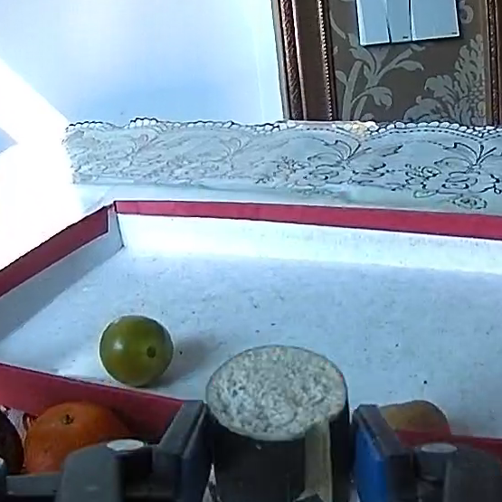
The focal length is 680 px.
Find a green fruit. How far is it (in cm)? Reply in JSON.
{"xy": [136, 347], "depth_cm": 29.8}
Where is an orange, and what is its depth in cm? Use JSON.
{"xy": [65, 429], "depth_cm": 23.8}
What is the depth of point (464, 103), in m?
1.07
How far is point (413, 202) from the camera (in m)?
0.50
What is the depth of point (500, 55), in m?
1.07
